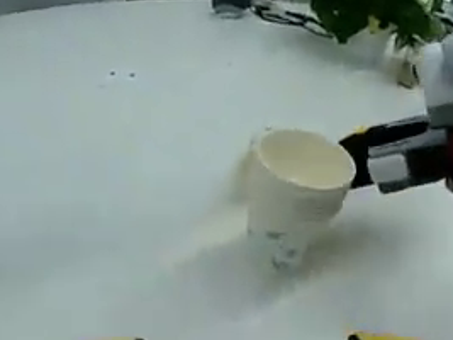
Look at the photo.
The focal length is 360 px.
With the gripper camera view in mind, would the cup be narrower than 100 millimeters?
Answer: yes
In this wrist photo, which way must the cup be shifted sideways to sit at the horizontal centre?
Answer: left
